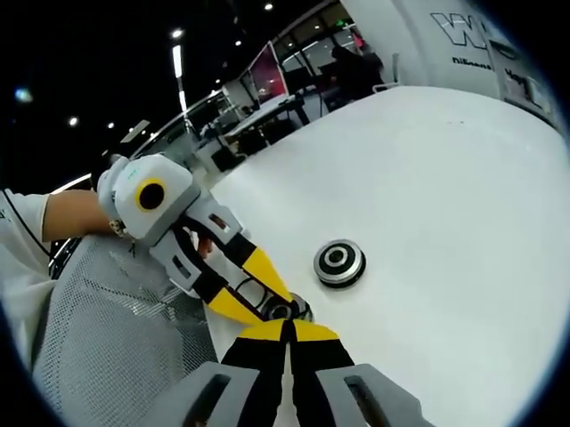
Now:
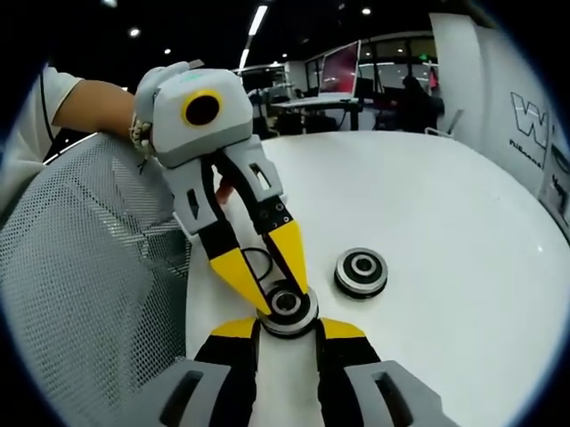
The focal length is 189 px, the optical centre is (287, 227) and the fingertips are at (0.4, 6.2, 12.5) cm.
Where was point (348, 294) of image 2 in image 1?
[332, 287]
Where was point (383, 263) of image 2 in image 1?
[355, 247]
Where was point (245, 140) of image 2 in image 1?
[197, 197]
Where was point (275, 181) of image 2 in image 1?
[233, 222]
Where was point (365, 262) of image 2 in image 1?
[337, 254]
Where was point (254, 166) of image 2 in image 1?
[212, 216]
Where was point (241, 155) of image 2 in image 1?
[200, 211]
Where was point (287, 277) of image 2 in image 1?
[274, 294]
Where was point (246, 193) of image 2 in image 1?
[216, 240]
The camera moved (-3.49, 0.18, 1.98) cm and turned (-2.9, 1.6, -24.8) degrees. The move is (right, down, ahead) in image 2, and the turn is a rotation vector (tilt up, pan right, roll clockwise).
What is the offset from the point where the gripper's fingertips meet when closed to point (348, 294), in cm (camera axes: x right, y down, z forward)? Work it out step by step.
Same point in image 1: (332, 287)
Lens distortion: too large to triangulate
Estimated depth ≈ 13.1 cm
Right of the camera ≈ 4.6 cm
Down from the camera ≈ 5.1 cm
From the fingertips = (right, down, depth) - fingertips = (4.6, 5.1, 13.1) - (0.4, 6.2, 12.5) = (4.2, -1.1, 0.6) cm
Would closing now pinch that exact spot? maybe
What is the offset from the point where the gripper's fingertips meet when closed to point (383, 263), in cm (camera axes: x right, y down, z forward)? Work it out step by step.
Same point in image 1: (355, 247)
Lens distortion: too large to triangulate
Estimated depth ≈ 13.5 cm
Right of the camera ≈ 7.6 cm
Down from the camera ≈ 2.9 cm
From the fingertips = (right, down, depth) - fingertips = (7.6, 2.9, 13.5) - (0.4, 6.2, 12.5) = (7.2, -3.3, 1.0) cm
Would closing now pinch that exact spot? no
